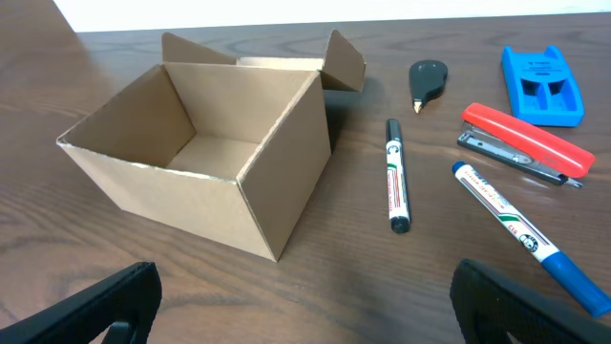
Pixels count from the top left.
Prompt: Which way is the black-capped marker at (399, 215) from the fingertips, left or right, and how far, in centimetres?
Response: right: 7.7cm

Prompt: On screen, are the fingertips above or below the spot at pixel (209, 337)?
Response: above

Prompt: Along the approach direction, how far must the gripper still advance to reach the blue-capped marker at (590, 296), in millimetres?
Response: 67mm

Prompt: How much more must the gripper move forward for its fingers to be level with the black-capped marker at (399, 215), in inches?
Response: 5.5in

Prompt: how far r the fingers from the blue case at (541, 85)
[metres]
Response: 0.351m

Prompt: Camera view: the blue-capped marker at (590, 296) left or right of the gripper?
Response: right

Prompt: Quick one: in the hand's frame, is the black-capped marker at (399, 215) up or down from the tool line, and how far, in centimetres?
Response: down: 6.4cm

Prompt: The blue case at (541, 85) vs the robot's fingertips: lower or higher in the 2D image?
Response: higher

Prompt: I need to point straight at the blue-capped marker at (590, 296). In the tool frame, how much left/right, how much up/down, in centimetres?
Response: right: 17.3cm, down: 7.5cm

